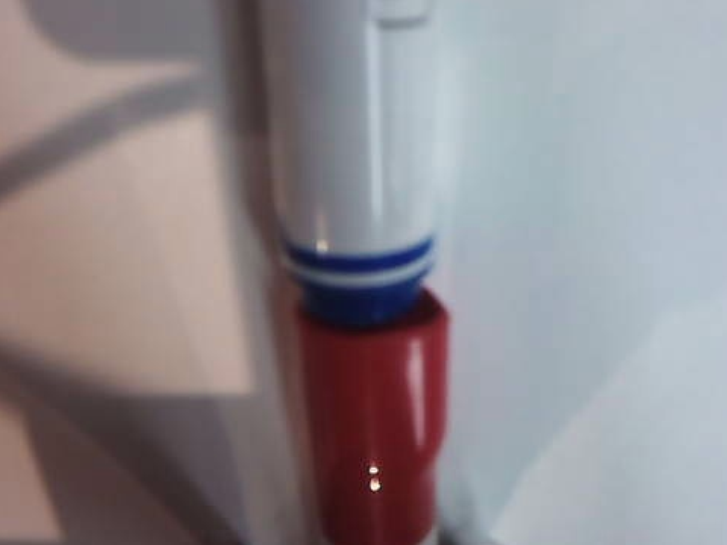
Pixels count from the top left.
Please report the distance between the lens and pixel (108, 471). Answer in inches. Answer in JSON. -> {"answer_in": 3.8}
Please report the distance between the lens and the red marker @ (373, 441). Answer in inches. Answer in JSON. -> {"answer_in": 2.9}
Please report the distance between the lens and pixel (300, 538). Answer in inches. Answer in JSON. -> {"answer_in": 4.0}
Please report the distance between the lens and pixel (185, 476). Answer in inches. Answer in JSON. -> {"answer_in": 3.8}
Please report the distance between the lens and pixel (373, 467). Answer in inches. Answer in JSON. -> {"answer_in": 3.0}
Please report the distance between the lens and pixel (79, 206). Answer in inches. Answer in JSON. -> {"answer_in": 3.2}
